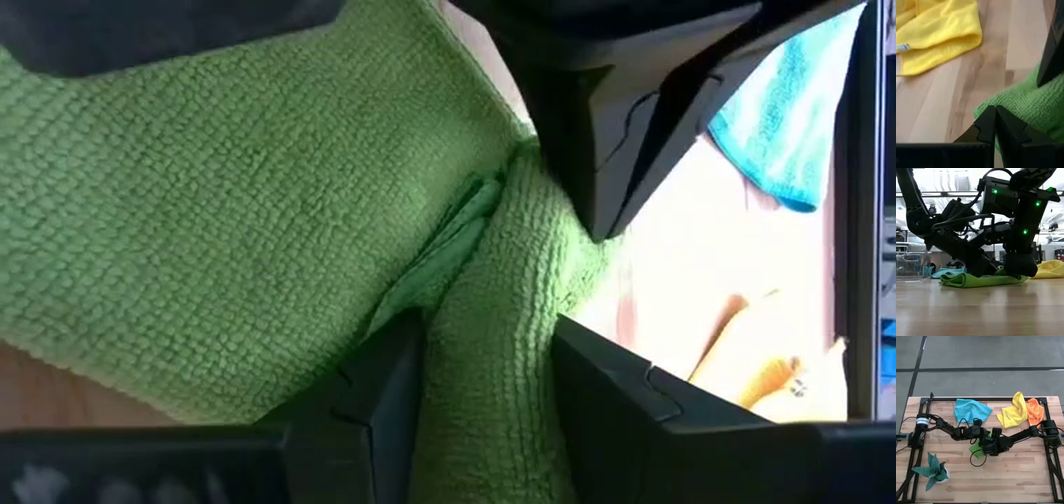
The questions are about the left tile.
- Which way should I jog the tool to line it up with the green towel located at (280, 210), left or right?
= left
